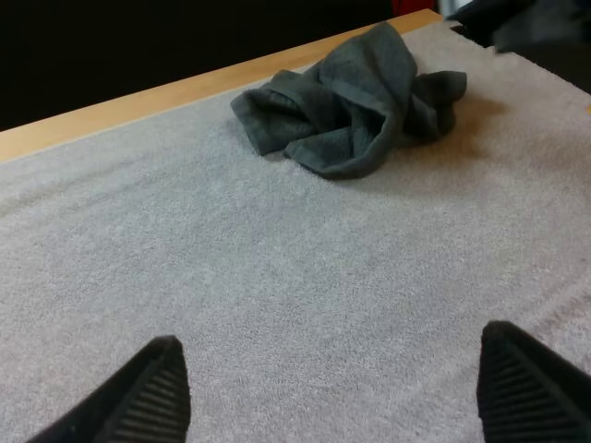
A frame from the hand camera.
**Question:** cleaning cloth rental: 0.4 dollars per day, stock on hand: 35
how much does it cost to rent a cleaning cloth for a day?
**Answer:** it costs 0.4 dollars per day.

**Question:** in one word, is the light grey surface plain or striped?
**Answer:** plain

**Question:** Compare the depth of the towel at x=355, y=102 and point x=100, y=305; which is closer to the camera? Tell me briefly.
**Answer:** Looking at the towel at x=355, y=102 and point x=100, y=305, what sits nearer the lens is point x=100, y=305.

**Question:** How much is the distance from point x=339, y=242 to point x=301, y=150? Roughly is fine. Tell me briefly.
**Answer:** In the real scene, point x=339, y=242 and point x=301, y=150 are separated by 12 centimetres, point to point.

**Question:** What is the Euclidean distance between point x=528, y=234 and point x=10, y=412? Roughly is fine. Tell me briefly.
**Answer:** The Euclidean distance from point x=528, y=234 to point x=10, y=412 measures 45 centimetres.

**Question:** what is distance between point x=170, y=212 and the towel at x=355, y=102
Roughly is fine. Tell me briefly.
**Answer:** From point x=170, y=212 to the towel at x=355, y=102 it is 21 centimetres.

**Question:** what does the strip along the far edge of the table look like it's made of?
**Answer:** light-coloured wood

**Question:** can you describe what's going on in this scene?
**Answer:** a dark grey cloth lies bunched up on a light grey, fuzzy-looking surface with a pale wooden edge behind it. two dark, blurry gripper fingers show at the bottom, and there's a blurry black object in the top right. the area past the edge is mostly black.

